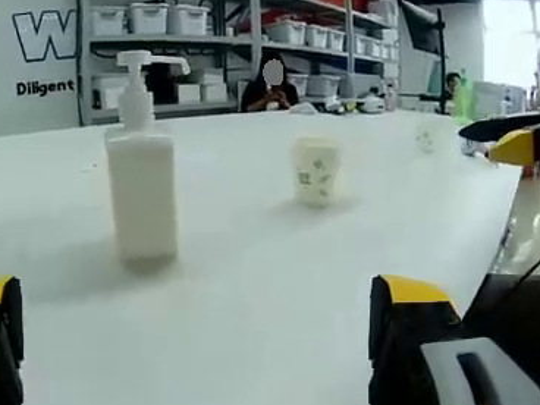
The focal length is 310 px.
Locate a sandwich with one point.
I can't find the sandwich in this picture.

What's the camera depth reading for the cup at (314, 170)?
The cup at (314, 170) has a depth from the camera of 39.6 centimetres.

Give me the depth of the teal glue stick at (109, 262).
This photo doesn't show any teal glue stick.

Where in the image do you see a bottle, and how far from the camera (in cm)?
(143, 197), 24.8 centimetres

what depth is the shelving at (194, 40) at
The distance from the camera to the shelving at (194, 40) is 231.5 centimetres.

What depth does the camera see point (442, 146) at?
The distance from the camera to point (442, 146) comes out to 84.6 centimetres.

